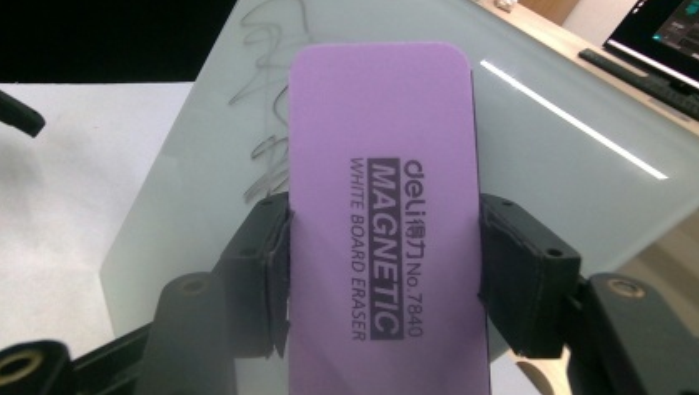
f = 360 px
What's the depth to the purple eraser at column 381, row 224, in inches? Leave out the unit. 3.6
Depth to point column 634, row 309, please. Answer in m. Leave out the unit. 0.060
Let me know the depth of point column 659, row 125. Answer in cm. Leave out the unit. 9.3
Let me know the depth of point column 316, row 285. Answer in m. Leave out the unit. 0.092
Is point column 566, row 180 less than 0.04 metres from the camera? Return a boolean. false
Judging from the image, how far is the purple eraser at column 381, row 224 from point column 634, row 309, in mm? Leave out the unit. 52
